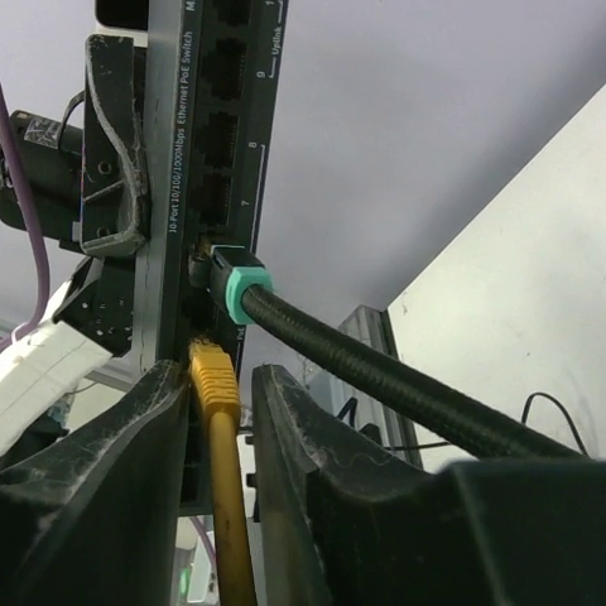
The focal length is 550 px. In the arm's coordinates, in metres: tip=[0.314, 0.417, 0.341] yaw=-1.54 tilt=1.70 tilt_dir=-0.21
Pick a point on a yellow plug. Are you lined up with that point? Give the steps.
Yellow plug: at (213, 379)
Spot straight below the gripper: (219, 369)
Gap right in the image: about 0.012 m
Gap up in the image: about -0.019 m
Image right, in the arm's axes = (cos(yaw), sin(yaw)) = (cos(-1.54), sin(-1.54)) = (0.031, -1.000)
Image up, in the arm's axes = (-sin(yaw), cos(yaw)) = (1.000, 0.031)
Move = gap right * image right + gap up * image up = 0.012 * (0.031, -1.000) + (-0.019) * (1.000, 0.031) = (-0.019, -0.013) m
Target = tip + move = (0.314, 0.417) + (-0.019, -0.013) = (0.295, 0.404) m
Length of the move = sqrt((-0.019)^2 + (-0.013)^2) = 0.023 m
Lined up (within 0.02 m)? 0.023 >= 0.02, so no
